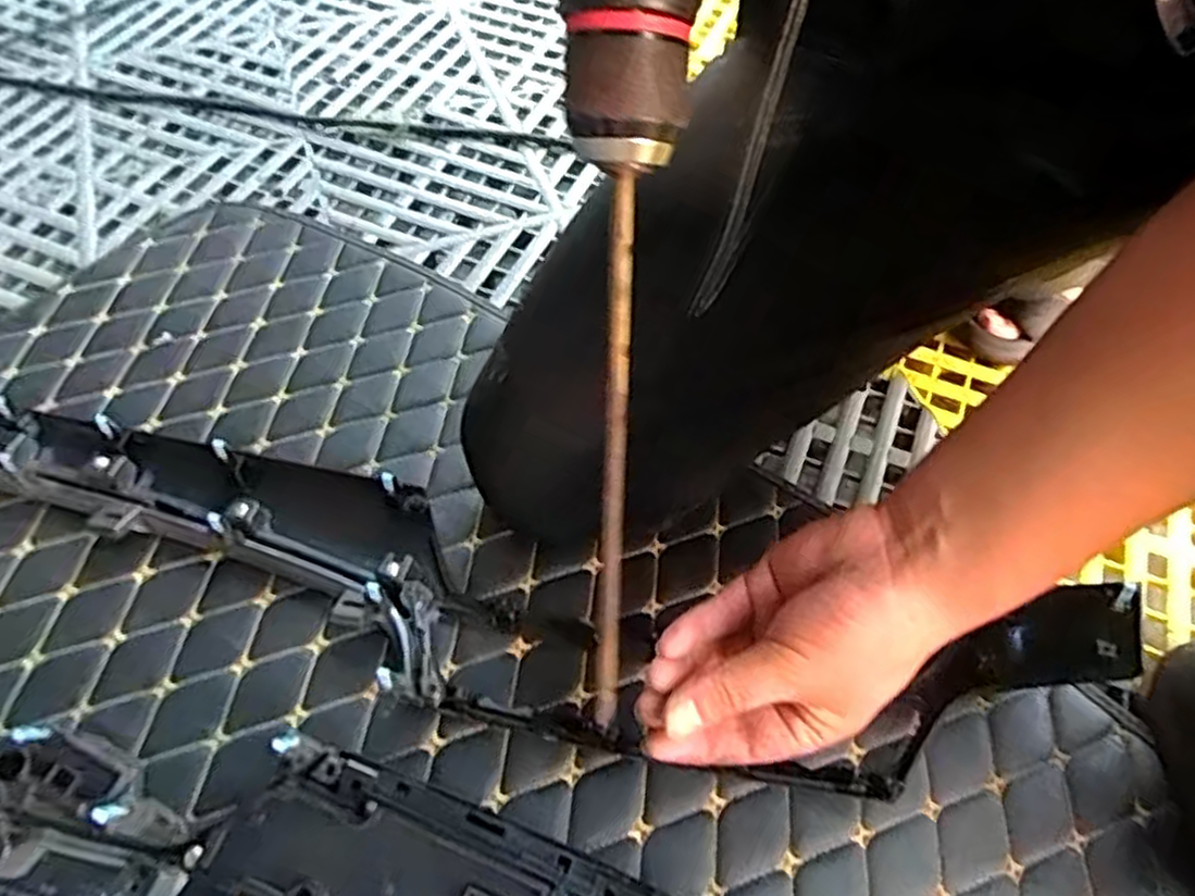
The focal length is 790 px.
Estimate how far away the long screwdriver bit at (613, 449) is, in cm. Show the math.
Endpoints: (624, 172), (603, 727)
Actual span ~ 21.0 cm
Span in the image = sqrt((624 - 603)**2 + (727 - 172)**2) = 555 px
Depth = focal length * actual span / span in the image = 790 * 21.0 / 555 = 29.9 cm
